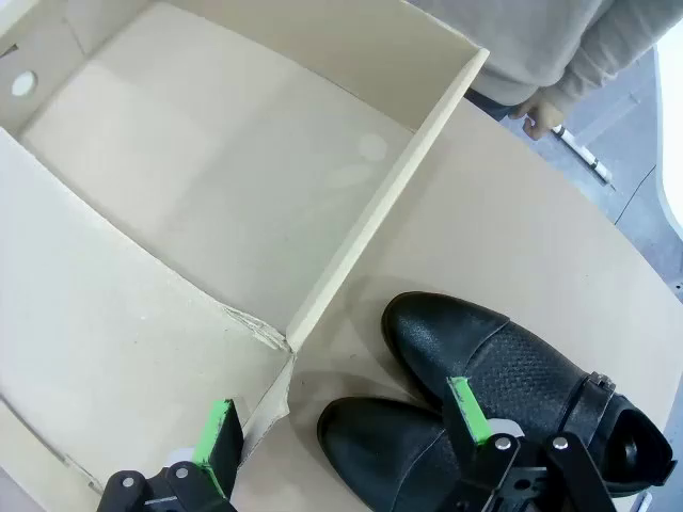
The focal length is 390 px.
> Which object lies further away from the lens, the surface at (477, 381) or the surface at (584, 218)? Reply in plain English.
Of the surface at (477, 381) and the surface at (584, 218), the one with the larger depth is the surface at (584, 218).
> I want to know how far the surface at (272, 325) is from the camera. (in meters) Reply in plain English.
The surface at (272, 325) has a depth from the camera of 0.247 m.
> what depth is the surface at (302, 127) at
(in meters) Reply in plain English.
The estimated depth of the surface at (302, 127) from the camera is 0.277 m.
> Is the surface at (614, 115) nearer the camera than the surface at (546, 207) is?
No
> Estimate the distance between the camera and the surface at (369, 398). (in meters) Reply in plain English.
The camera is separated from the surface at (369, 398) by 0.234 m.
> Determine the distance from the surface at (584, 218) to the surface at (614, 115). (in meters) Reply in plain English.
The distance from the surface at (584, 218) to the surface at (614, 115) is 1.518 m.
